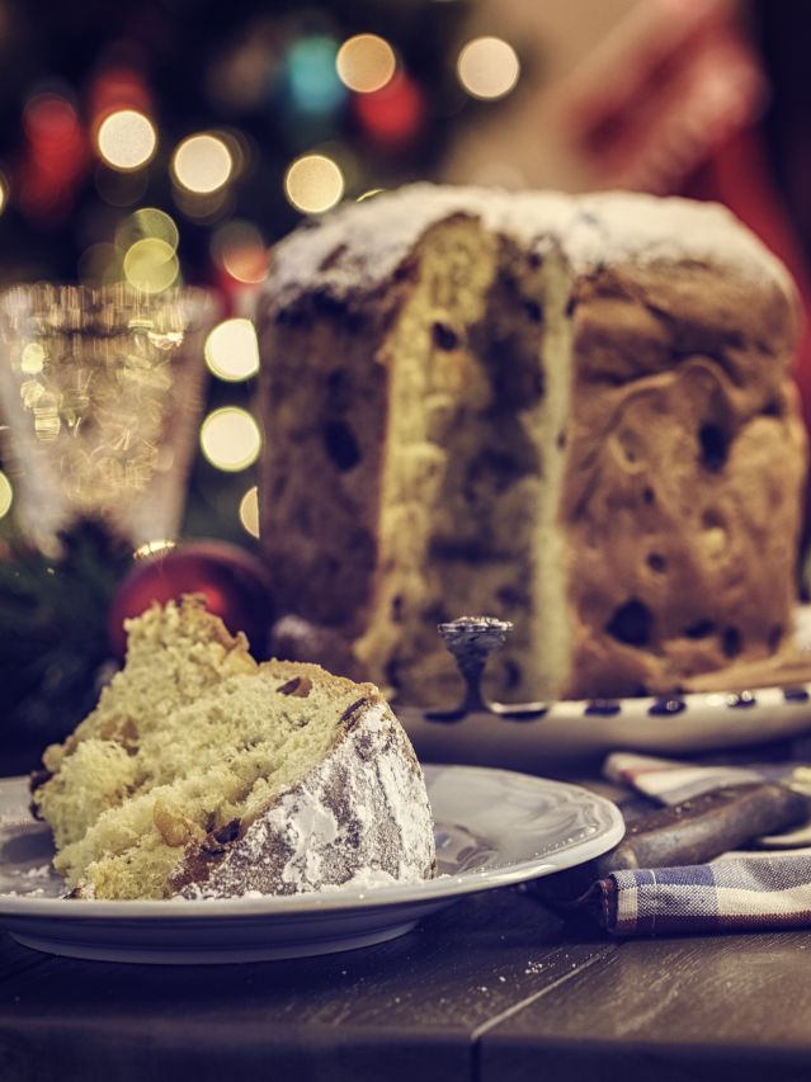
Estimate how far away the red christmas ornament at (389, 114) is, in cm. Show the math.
Edges: (360, 125), (421, 91)
Real size: about 3.0 cm
Size in the image = sqrt((421 - 360)^2 + (125 - 91)^2) = 70 px
Focal length: about 3790 px
Depth = focal length * real size / size in the image = 3790 * 3.0 / 70 = 162.4 cm
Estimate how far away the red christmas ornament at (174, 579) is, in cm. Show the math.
Edges: (112, 602), (274, 602)
Real size: about 5.0 cm
Size in the image = 274 - 112 = 162 px
Depth = focal length * real size / size in the image = 3790 * 5.0 / 162 = 117.0 cm
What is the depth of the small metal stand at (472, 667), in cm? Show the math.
Edges: (462, 616), (462, 718)
Real size: about 2.8 cm
Size in the image = 718 - 616 = 102 px
Depth = focal length * real size / size in the image = 3790 * 2.8 / 102 = 104.0 cm
